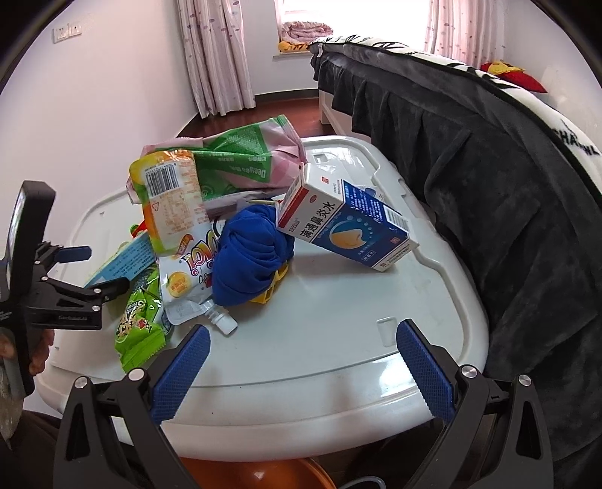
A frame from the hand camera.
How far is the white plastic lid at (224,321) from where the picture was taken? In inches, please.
7.3 in
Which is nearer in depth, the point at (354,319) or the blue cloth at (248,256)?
the blue cloth at (248,256)
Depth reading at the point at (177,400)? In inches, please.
2.7 in
